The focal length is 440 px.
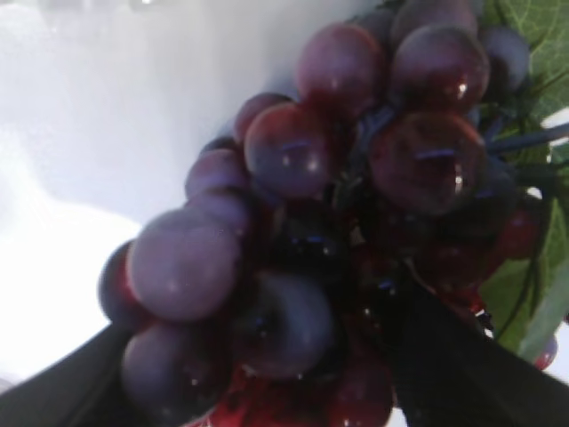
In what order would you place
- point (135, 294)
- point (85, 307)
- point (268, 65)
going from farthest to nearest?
point (85, 307), point (268, 65), point (135, 294)

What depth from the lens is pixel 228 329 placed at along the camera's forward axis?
0.262ft

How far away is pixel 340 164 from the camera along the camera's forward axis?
0.291 ft

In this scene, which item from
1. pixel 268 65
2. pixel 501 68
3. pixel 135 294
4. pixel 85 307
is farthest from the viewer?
pixel 85 307

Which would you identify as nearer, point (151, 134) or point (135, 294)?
point (135, 294)

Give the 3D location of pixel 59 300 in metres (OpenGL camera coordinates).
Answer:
(-0.077, -0.035, -0.149)

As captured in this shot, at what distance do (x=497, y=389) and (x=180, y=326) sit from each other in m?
0.052

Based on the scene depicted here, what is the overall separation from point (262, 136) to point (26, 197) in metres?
0.086

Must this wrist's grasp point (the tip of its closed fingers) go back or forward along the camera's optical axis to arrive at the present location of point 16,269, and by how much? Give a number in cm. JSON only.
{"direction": "forward", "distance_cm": 2.1}

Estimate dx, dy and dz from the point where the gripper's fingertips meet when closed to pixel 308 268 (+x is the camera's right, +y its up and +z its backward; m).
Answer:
(0.006, 0.011, 0.035)

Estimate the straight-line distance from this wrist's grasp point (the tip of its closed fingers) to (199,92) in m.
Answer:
0.060

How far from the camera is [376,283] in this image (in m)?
0.094

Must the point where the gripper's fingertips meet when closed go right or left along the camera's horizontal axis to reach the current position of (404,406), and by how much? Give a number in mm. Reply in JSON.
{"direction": "right", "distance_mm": 29}

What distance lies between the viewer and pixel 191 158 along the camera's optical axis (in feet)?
0.433

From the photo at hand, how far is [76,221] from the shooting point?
5.39 inches

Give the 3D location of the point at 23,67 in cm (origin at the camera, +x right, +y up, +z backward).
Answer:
(-6.9, 3.4, -11.5)

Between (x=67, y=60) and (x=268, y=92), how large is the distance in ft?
0.177

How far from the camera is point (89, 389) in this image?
6.9 cm

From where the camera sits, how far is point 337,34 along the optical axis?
0.092m

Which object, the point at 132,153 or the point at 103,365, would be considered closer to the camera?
the point at 103,365

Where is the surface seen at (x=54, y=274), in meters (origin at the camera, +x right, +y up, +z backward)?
(-0.076, -0.026, -0.144)

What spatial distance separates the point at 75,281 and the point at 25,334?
0.098 ft

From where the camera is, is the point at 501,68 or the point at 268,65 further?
the point at 268,65

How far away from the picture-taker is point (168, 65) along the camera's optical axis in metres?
0.119

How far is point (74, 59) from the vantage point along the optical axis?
0.381 ft

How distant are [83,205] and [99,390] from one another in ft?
0.258

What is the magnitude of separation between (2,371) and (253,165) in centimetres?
13.9
